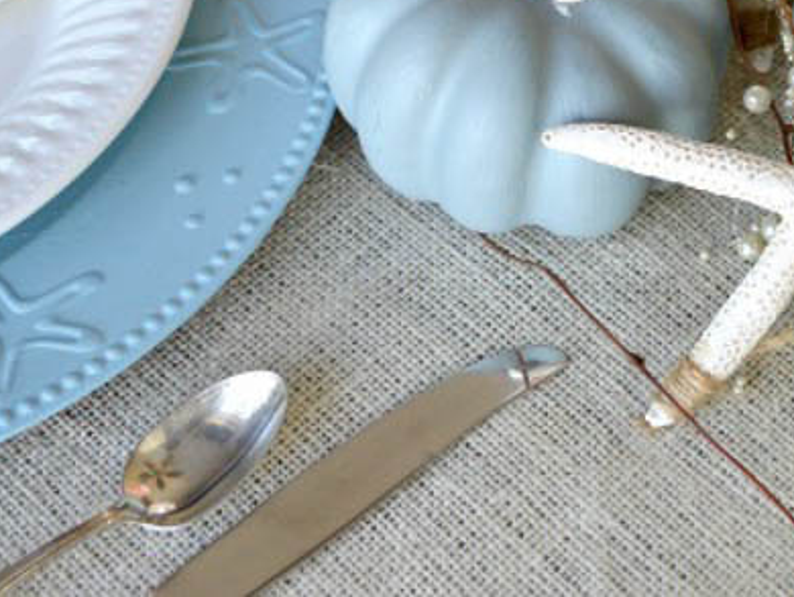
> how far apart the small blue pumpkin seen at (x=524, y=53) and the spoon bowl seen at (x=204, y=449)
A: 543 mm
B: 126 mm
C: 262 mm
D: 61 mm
B: 126 mm
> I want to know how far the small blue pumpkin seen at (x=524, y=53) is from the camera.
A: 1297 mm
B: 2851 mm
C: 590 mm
C: 590 mm
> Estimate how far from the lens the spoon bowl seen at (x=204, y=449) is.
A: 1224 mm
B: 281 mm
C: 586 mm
C: 586 mm
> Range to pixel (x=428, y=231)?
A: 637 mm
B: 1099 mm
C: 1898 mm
A: 637 mm
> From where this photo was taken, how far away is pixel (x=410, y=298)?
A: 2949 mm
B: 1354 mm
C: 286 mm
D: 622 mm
D: 622 mm
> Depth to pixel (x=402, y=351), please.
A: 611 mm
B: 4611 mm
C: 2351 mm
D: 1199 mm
A: 611 mm
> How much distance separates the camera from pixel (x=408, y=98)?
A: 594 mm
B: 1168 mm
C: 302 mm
A: 594 mm
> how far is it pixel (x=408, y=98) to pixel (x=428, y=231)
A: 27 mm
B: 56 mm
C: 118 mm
B: 56 mm
